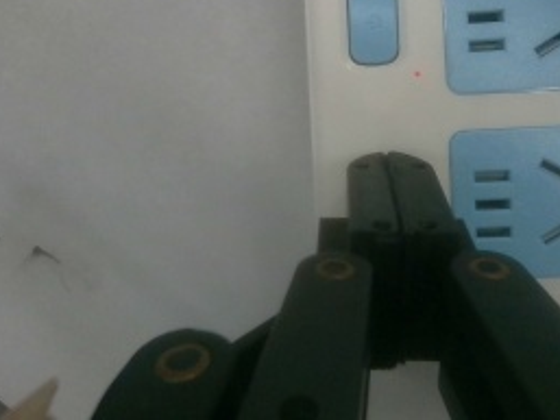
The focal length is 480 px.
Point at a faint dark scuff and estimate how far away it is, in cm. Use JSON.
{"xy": [40, 255], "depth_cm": 14.4}
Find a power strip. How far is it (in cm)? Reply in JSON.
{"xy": [371, 116], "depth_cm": 10.7}
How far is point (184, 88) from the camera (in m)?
0.14
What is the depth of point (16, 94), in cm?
14.2
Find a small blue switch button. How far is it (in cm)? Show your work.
Location: (371, 25)
Opposite edges: (347, 23), (397, 23)
Apparent size = 397 - 347 = 50 px
True size ~ 1.1 cm
Distance = focal length * true size / apparent size = 480 * 1.1 / 50 = 10.6 cm
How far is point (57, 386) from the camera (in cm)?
14.5
